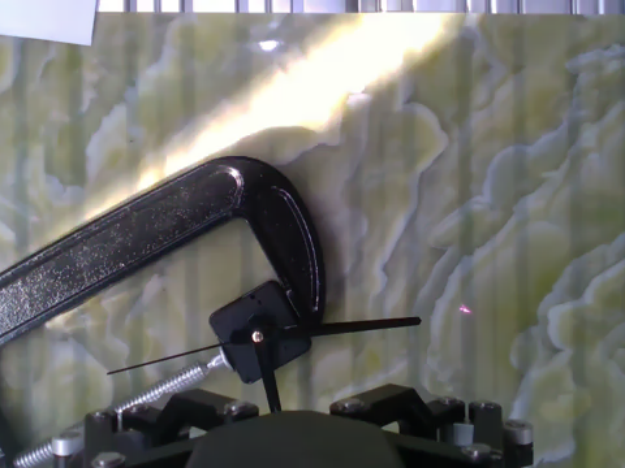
Relative to the camera, point (305, 96) sits at a depth of 16.8 inches.
Point (168, 125) is at a depth of 16.7 inches.
The distance between the camera and point (583, 211) comes out to 17.1 inches.
Measured from the camera, point (619, 131) is 17.1 inches away.
The 3D distance between point (125, 320) and point (328, 24) comes to 10.3 inches.
